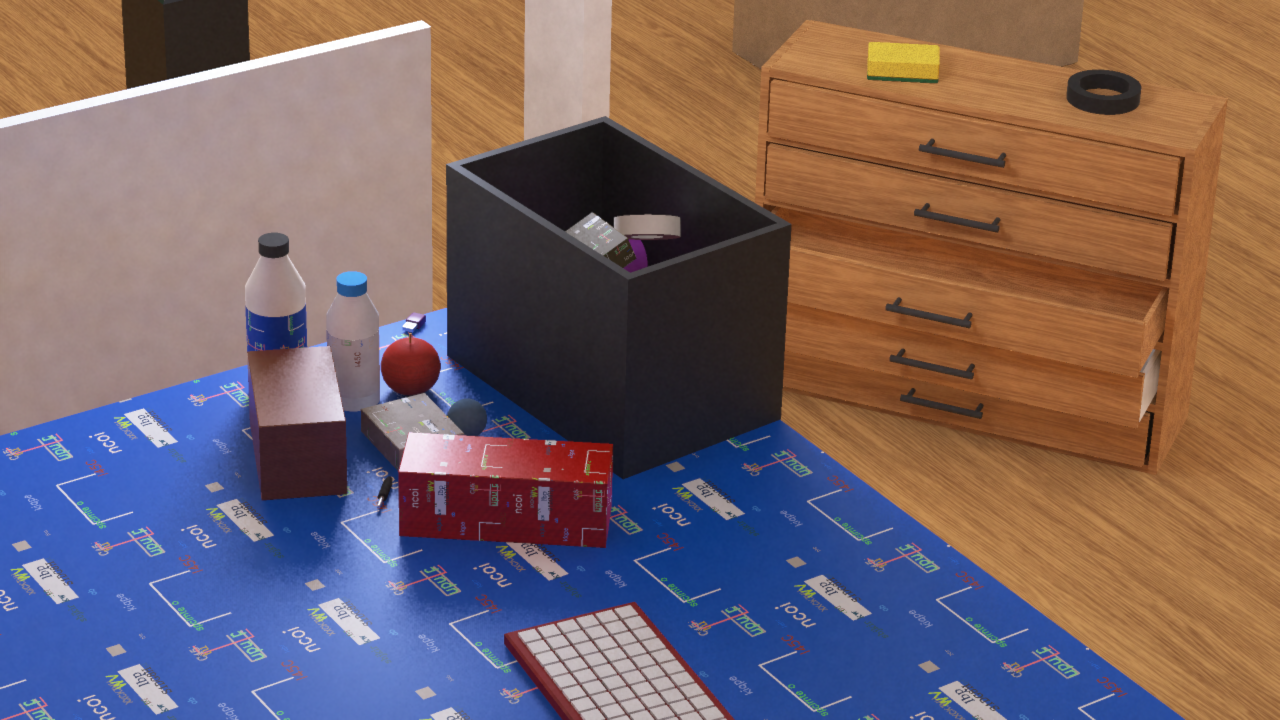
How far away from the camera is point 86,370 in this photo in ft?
11.87

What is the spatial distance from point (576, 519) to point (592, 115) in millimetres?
1874

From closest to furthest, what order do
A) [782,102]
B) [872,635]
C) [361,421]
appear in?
[872,635] → [361,421] → [782,102]

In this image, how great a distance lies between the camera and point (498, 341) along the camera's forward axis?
10.674 feet

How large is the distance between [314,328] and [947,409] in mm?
1475

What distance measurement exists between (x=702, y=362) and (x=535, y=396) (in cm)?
18.9

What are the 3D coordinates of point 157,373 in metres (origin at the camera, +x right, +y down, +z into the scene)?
(-0.549, 0.015, 3.676)

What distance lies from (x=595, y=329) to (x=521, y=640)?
36.7 centimetres

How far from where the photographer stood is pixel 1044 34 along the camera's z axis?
6186mm

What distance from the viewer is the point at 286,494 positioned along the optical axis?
3.09 meters

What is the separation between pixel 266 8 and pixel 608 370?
3.45 metres

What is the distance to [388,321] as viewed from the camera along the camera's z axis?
3.83 m

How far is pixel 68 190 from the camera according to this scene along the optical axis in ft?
11.50

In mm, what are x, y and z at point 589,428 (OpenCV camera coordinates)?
(-49, 67, 3162)

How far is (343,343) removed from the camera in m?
3.20

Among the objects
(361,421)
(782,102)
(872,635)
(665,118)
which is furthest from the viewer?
(665,118)

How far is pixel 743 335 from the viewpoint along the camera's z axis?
10.375 feet

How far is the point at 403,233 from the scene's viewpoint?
3790mm

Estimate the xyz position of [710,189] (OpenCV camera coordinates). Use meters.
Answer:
(0.070, -0.170, 3.215)

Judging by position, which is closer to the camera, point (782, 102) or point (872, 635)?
point (872, 635)

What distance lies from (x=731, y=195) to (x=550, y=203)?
0.23 m

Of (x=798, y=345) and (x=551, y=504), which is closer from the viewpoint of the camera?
(x=551, y=504)

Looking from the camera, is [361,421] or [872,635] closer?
[872,635]
